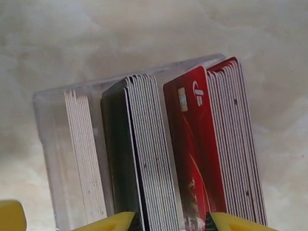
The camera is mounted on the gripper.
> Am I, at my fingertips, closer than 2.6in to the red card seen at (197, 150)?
Yes
